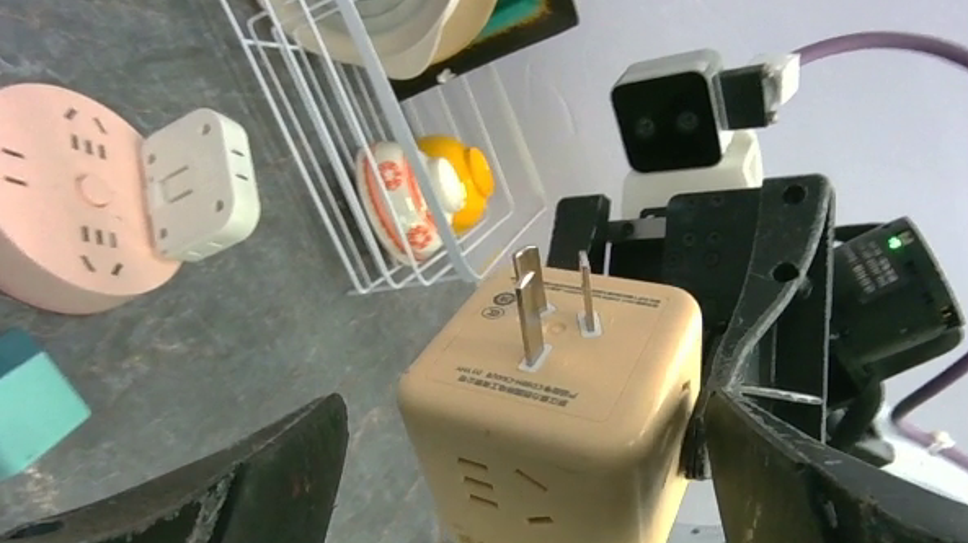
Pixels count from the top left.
Along where the gripper points, the separation between its tips and the pink round power strip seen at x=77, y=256 is 11.7 centimeters.
The sideways correction needed to align the end effector with the white adapter seen at x=201, y=183 is 15.3 centimeters left.
Along where the gripper points, the separation between its tips and the teal plug is 5.1 centimeters.
From the lens, the white adapter seen at x=201, y=183 is about 29.7 centimeters away.
The lateral shift required before the jaws line up with the pink round power strip is 19.4 centimeters left.
